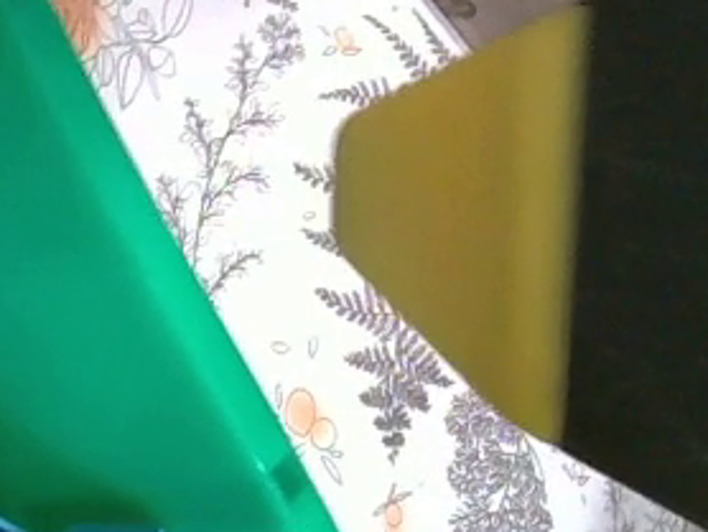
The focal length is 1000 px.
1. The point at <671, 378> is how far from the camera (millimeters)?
The camera is 79 mm from the point at <671, 378>.
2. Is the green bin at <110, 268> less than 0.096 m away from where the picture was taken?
no
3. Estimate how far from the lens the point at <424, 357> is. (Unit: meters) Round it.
Looks like 0.32 m.
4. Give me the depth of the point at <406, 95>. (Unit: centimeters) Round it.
It's about 9 cm away.
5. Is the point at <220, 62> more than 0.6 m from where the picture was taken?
no
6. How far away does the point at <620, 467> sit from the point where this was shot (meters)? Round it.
About 0.08 m.
